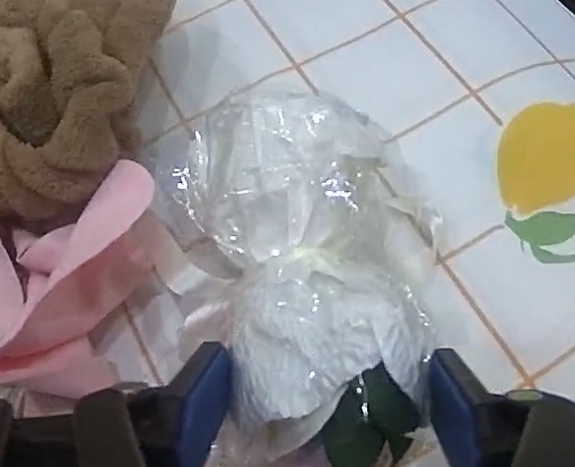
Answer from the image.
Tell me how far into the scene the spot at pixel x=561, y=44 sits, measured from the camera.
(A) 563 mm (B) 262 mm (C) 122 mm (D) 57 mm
B
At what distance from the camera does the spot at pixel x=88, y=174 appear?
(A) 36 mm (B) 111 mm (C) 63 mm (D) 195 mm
D
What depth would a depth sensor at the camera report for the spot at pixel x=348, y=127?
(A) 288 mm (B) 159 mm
B
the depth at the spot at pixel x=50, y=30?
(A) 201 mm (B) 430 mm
A
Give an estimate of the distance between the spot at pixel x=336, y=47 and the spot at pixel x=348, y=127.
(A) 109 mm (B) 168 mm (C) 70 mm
A
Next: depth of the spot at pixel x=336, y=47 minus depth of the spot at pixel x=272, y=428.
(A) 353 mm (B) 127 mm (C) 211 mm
B
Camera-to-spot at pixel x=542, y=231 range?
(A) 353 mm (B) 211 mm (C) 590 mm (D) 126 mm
B
